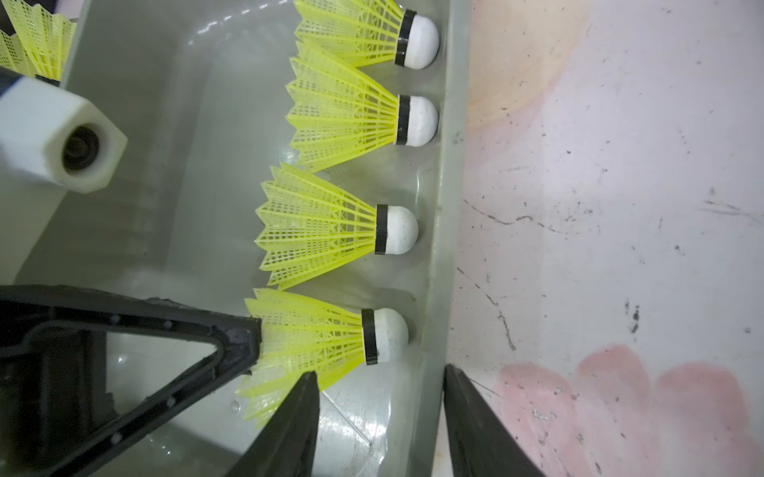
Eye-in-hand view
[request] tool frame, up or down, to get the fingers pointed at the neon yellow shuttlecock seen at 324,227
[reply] up
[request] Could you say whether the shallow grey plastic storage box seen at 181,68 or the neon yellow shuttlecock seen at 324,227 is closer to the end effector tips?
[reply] the neon yellow shuttlecock
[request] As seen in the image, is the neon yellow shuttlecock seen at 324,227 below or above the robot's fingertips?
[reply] above
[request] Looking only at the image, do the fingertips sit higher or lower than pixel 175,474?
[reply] higher
